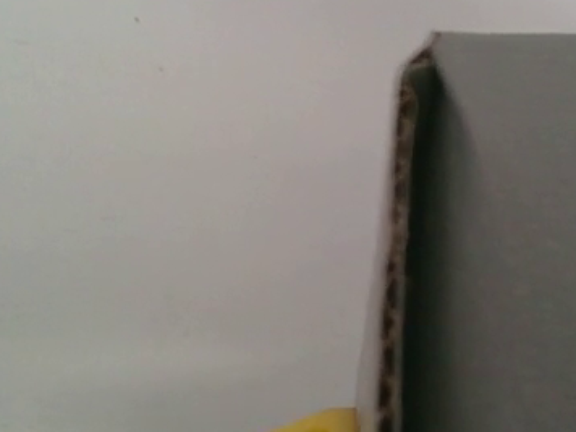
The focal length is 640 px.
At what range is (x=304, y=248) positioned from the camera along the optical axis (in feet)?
0.787

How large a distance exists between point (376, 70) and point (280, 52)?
4.2 cm

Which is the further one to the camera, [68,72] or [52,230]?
[68,72]

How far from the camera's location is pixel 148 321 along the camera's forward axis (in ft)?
0.723

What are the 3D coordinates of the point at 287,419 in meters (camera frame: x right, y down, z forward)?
(0.000, 0.069, 0.217)

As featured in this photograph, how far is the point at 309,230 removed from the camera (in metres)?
0.243

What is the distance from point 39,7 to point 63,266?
0.341ft

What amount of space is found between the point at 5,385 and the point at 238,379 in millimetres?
71

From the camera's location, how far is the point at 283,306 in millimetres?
231

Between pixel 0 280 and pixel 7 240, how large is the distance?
0.014m

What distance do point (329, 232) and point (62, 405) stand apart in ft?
0.351

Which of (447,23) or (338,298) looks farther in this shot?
(447,23)

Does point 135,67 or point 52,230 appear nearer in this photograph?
point 52,230

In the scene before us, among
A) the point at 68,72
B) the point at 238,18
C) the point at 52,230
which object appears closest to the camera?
the point at 52,230

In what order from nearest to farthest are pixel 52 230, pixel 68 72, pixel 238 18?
1. pixel 52 230
2. pixel 68 72
3. pixel 238 18

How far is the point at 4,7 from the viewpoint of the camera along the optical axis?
0.826 ft

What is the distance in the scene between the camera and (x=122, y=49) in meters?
0.255

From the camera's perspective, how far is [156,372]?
0.705ft

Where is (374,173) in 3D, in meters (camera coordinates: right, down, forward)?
(0.036, -0.017, 0.256)

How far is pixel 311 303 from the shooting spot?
0.764 feet

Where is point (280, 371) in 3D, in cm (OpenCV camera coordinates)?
(-0.2, 5.4, 22.2)

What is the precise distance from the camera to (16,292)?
0.216m

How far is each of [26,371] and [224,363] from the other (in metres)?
0.061
